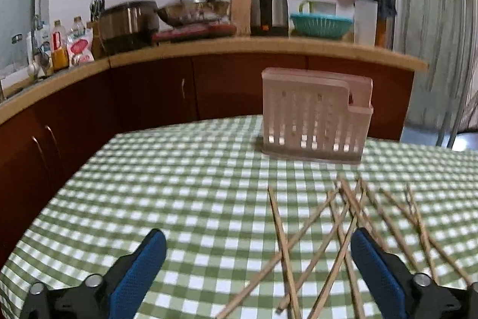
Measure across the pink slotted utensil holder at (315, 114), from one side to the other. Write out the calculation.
Actual span ≈ 15.8 cm
Opposite edges: (311, 161), (319, 71)
Span in the image = √((319 − 311)² + (161 − 71)²) = 90 px
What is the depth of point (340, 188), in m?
0.34
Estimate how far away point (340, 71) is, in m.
0.64
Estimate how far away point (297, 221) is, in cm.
28.9
